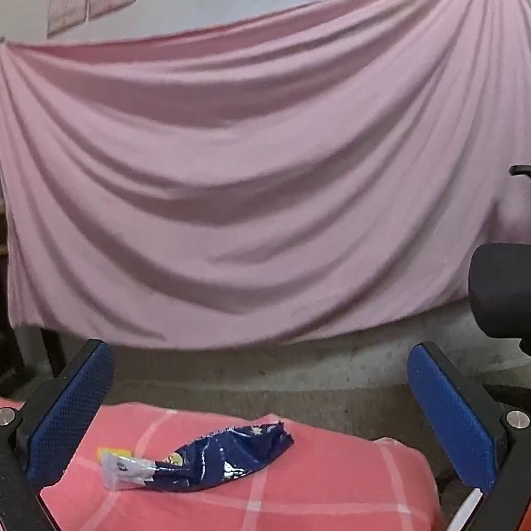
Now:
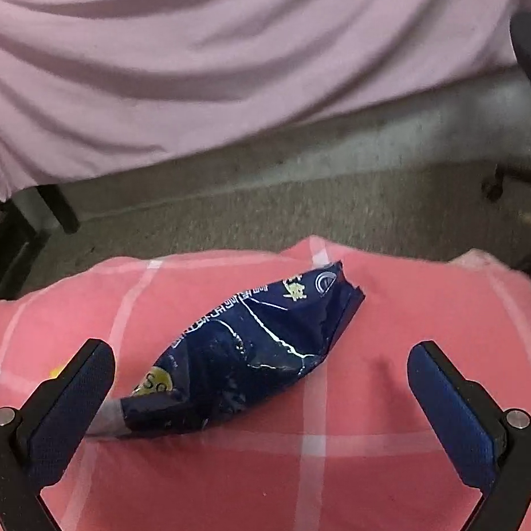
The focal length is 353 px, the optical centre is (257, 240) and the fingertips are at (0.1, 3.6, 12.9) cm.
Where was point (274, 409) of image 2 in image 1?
[230, 487]
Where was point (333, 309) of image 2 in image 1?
[277, 444]
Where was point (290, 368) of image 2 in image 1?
[247, 467]
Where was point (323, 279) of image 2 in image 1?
[271, 427]
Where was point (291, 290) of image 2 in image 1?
[254, 430]
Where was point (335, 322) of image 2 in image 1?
[275, 450]
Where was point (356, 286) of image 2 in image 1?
[288, 434]
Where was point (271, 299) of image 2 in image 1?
[244, 432]
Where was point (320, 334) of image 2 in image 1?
[266, 453]
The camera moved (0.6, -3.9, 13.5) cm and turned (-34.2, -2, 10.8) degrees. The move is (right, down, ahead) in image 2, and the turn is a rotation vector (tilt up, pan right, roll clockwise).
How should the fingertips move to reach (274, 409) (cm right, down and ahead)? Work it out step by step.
In image 1: (230, 487)
Lens distortion: too large to triangulate
Depth by eye ~ 13.1 cm
Right of the camera ~ 0.7 cm
Down from the camera ~ 6.9 cm
Offset = (right, down, depth) - fingertips = (0.7, 6.9, 13.1) - (0.1, 3.6, 12.9) = (0.6, 3.3, 0.2) cm
Is that point where the fingertips would close? no
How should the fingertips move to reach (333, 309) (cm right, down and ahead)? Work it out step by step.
In image 1: (277, 444)
Lens distortion: too large to triangulate
Depth by eye ~ 14.3 cm
Right of the camera ~ 3.2 cm
Down from the camera ~ 2.9 cm
Offset = (right, down, depth) - fingertips = (3.2, 2.9, 14.3) - (0.1, 3.6, 12.9) = (3.1, -0.7, 1.4) cm
Is that point where the fingertips would close? no
